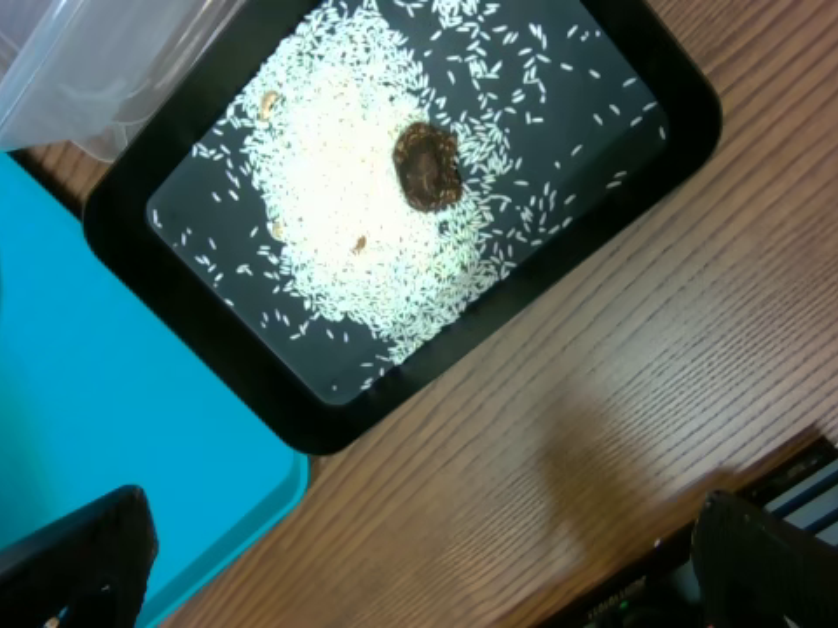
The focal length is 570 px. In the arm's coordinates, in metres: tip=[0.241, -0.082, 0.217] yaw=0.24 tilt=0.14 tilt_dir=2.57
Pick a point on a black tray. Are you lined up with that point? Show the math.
Black tray: at (269, 368)
Spot straight below the gripper: (465, 244)
Error right in the picture ≈ -0.114 m
Error up in the picture ≈ -0.078 m
Picture right, in the arm's axes = (cos(yaw), sin(yaw)) = (cos(0.24), sin(0.24)) = (0.971, 0.238)
Picture up, in the arm's axes = (-sin(yaw), cos(yaw)) = (-0.238, 0.971)
Move = error right × picture right + error up × picture up = -0.114 × (0.971, 0.238) + (-0.078) × (-0.238, 0.971) = (-0.092, -0.103) m
New position = tip + move = (0.241, -0.082) + (-0.092, -0.103) = (0.149, -0.185) m
Length of the move = √((-0.092)² + (-0.103)²) = 0.138 m
Lined up (within 0.02 m)? 0.138 ≥ 0.02, so no
